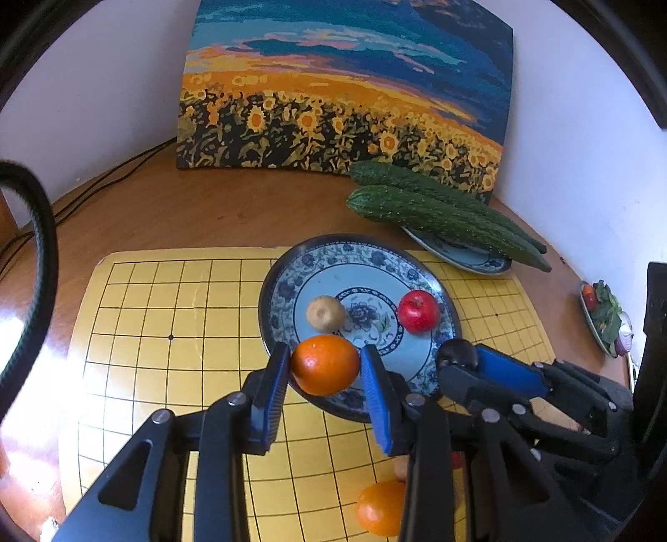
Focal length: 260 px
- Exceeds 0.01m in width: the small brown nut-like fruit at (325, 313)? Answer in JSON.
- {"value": true}
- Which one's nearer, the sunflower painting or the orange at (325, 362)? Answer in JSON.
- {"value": "orange"}
